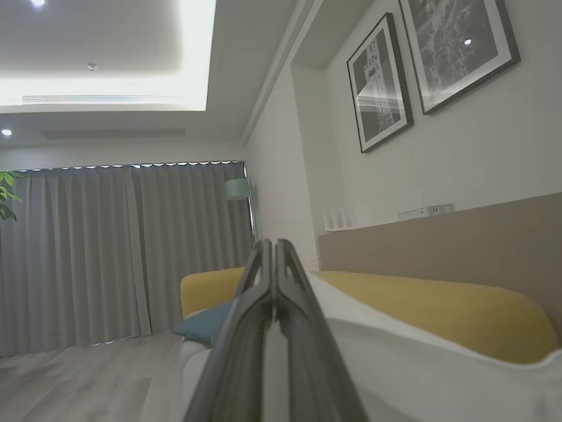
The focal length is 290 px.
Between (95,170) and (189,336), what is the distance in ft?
9.021

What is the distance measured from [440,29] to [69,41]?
2450 millimetres

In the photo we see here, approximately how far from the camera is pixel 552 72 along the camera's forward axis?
0.869 metres

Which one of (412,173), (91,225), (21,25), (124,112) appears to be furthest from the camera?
(91,225)

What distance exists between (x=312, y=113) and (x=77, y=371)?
2.796 metres

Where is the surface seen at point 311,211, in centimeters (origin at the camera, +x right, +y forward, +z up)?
(21.1, 198.8, -0.7)

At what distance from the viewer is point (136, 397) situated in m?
1.690

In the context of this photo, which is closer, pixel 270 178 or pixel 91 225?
pixel 270 178

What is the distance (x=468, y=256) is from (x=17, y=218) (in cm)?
414.1

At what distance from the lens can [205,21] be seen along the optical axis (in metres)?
2.006

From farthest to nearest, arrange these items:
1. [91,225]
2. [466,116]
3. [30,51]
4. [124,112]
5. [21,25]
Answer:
[91,225]
[124,112]
[30,51]
[21,25]
[466,116]

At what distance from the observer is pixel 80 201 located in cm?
325.2

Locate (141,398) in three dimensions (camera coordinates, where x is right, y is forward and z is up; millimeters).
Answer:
(-864, 1667, -1168)

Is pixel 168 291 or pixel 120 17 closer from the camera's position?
pixel 120 17

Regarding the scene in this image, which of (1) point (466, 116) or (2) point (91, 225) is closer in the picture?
(1) point (466, 116)

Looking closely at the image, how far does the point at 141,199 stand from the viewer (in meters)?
3.464

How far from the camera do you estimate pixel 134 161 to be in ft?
11.549

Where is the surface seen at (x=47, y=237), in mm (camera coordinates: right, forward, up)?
(-2652, 3087, -300)

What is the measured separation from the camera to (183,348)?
156.9 cm

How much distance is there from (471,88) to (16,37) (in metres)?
2.861

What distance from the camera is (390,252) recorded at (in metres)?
1.223

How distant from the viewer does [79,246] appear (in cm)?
316.6

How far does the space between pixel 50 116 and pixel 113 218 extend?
123.3 cm
